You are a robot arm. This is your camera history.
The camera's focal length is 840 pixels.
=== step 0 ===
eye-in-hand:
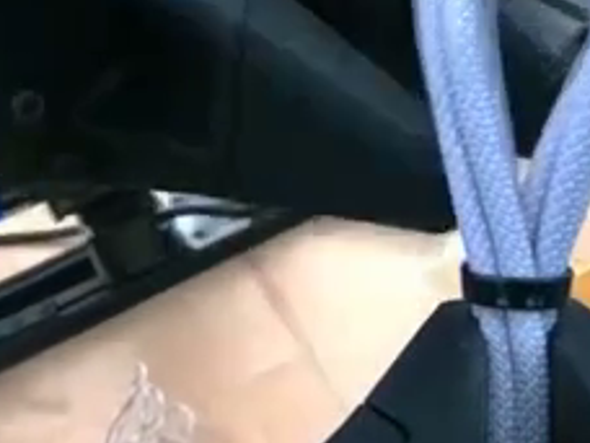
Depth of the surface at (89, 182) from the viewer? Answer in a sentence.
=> It's 14.4 cm away.
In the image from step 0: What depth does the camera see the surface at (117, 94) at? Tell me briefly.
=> Close to 13.4 cm.
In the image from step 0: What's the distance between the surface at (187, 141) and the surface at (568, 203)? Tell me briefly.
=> About 6.0 cm.
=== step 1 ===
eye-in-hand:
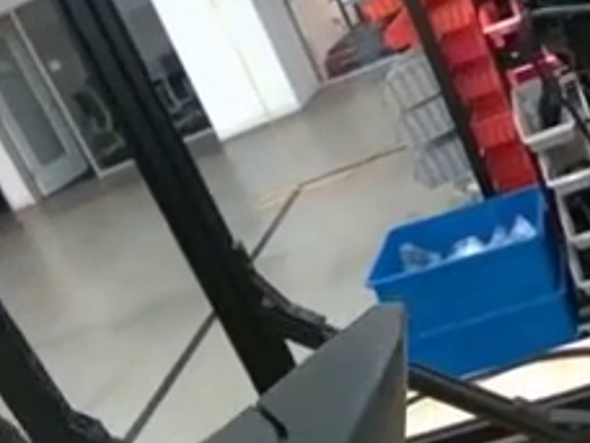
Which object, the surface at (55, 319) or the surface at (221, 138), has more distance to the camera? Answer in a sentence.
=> The surface at (221, 138) is the more distant one.
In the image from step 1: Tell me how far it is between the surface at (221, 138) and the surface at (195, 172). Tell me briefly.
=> Close to 546.9 cm.
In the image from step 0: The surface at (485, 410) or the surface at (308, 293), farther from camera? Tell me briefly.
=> the surface at (308, 293)
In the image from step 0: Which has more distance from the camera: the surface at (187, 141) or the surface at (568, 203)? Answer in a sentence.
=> That would be the surface at (187, 141).
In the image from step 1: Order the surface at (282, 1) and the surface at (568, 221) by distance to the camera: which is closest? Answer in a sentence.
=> The surface at (568, 221) sits closer.
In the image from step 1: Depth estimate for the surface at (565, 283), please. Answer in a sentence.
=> The surface at (565, 283) sits about 243.1 cm away.
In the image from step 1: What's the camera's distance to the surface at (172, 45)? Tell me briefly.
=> 594.3 cm from the camera.
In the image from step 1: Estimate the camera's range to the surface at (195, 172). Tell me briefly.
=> About 74.0 cm.
